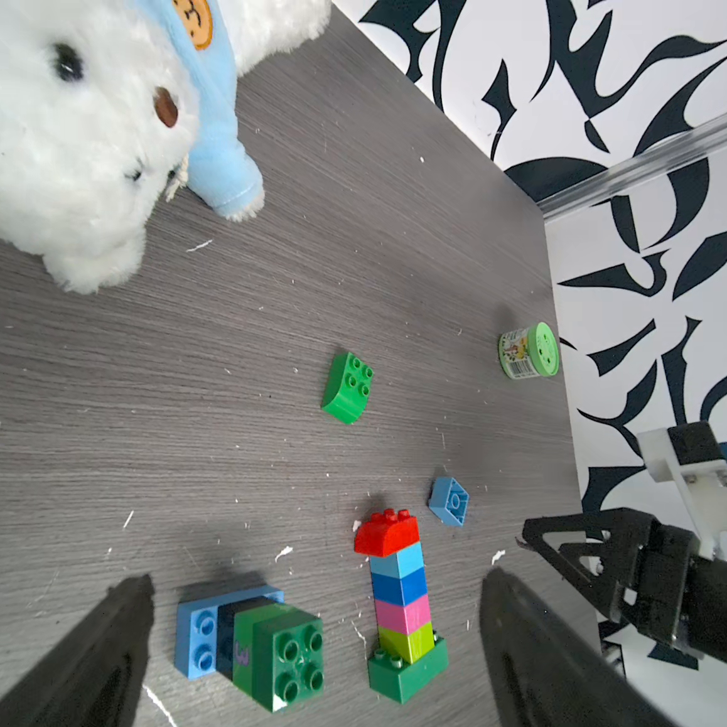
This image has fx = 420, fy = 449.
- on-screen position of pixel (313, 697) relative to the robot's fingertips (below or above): Below
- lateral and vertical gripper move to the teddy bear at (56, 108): Left by 9.9 cm, up by 9.7 cm
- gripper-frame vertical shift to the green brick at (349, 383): Down by 8.3 cm
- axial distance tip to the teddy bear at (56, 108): 12.5 cm
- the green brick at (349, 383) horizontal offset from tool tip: Right by 3.1 cm
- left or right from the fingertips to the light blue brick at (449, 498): Right
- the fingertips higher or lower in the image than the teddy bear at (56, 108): Lower
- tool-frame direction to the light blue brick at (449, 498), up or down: Down
